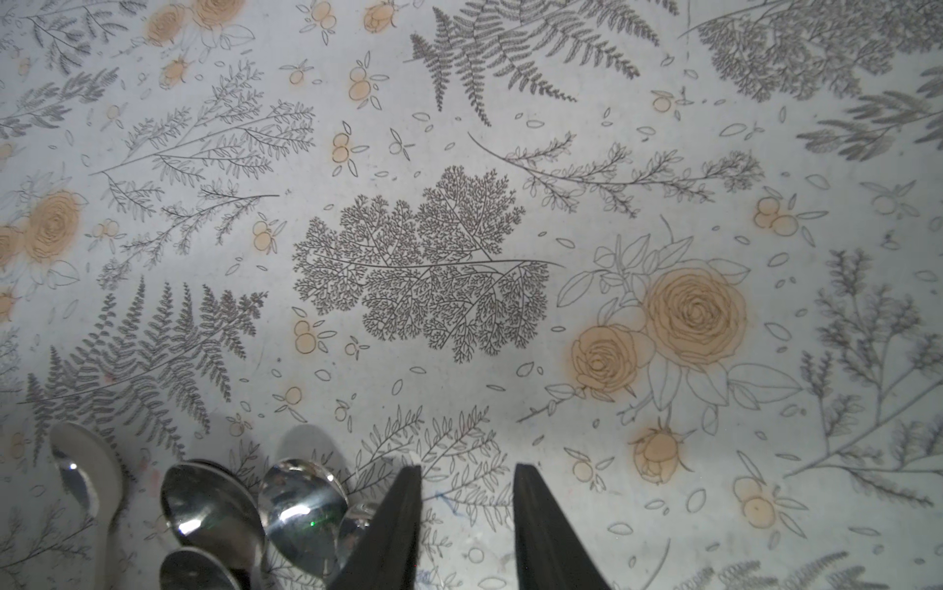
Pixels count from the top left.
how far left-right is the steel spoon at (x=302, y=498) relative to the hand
left: 6.9 centimeters
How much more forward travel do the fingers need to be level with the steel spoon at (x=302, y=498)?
~2.4 centimeters
